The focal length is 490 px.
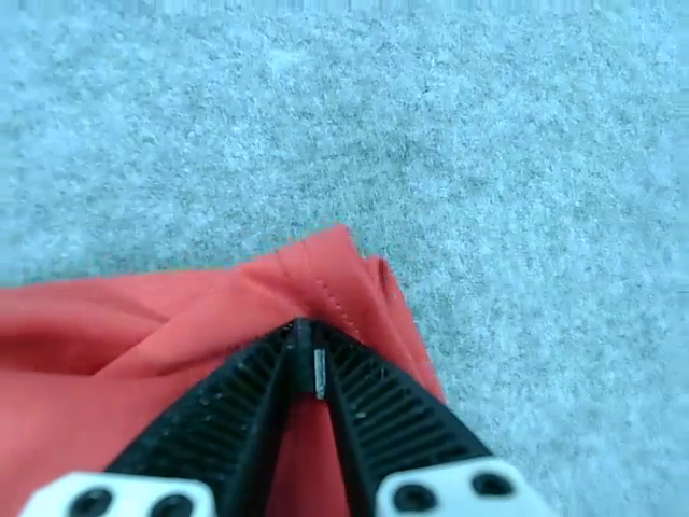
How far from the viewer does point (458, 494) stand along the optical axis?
0.073m

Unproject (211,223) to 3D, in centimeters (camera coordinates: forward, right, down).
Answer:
(15.9, -3.9, -1.0)

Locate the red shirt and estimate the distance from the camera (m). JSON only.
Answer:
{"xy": [162, 323], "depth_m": 0.134}

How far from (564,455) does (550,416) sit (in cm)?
1.3

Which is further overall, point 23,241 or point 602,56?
point 602,56

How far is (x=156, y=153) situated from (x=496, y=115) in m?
0.138

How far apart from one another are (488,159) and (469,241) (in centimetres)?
3.8

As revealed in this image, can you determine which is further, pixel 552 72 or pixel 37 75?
pixel 552 72

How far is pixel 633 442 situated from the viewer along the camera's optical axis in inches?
7.14

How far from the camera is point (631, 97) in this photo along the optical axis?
23.7 centimetres

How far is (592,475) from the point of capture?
172 mm

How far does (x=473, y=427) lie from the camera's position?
0.165m

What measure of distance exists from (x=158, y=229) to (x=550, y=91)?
0.180 m

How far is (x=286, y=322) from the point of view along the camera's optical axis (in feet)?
0.462

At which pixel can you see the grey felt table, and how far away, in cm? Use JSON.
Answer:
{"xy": [483, 162], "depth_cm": 19.9}

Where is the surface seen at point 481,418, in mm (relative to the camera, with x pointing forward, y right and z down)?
(167, 51, 56)

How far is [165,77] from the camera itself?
16.9 centimetres

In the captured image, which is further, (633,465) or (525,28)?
(525,28)

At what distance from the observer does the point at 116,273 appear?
14.6 centimetres
